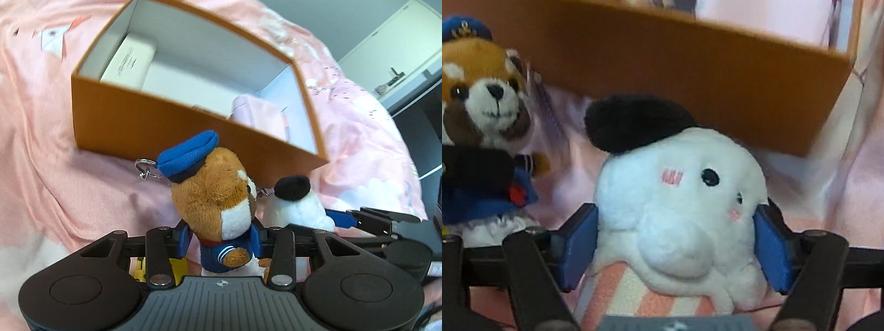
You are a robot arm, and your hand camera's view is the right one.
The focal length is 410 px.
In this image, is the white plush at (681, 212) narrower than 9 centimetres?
Yes.
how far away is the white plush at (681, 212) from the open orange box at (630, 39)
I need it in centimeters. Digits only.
10.5
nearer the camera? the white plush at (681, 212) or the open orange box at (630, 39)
white plush
